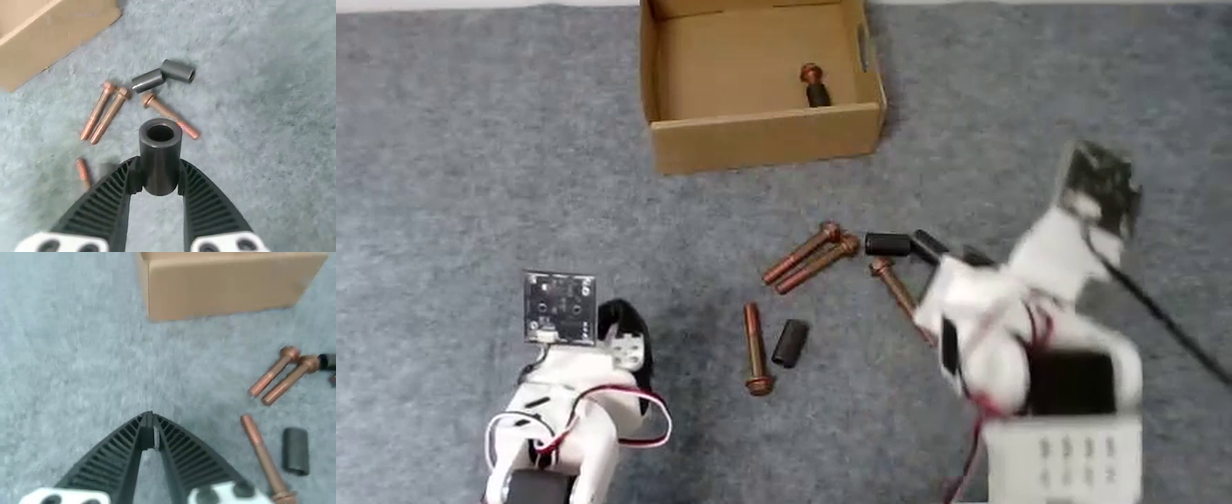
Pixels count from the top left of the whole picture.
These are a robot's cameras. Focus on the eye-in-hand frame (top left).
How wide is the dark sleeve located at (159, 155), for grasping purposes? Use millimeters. 19 mm
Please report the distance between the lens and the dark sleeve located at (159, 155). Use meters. 0.11 m
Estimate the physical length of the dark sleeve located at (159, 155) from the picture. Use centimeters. 4 cm
